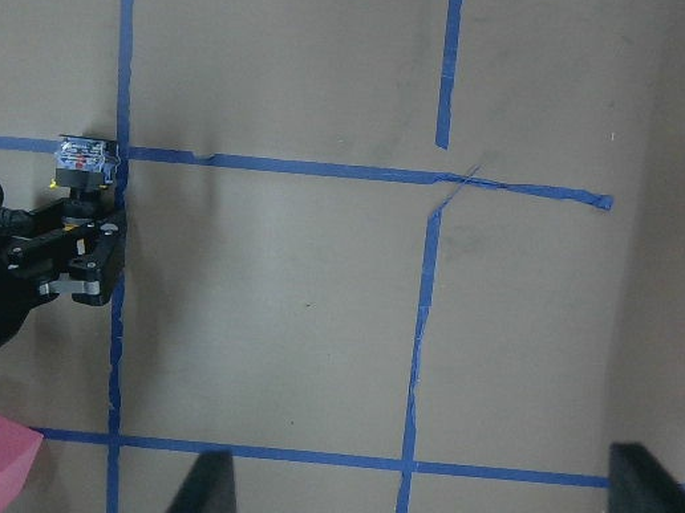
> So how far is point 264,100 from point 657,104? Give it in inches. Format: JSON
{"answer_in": 11.6}
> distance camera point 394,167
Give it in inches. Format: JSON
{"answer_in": 18.4}
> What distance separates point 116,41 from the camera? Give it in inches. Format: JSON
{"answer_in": 18.2}
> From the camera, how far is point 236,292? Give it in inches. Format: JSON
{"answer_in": 19.4}
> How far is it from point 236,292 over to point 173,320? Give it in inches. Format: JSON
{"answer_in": 2.2}
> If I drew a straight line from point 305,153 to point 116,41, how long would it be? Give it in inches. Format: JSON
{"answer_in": 6.4}
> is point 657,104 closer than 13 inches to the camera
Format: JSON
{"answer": false}
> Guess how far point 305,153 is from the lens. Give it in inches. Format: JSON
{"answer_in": 18.5}
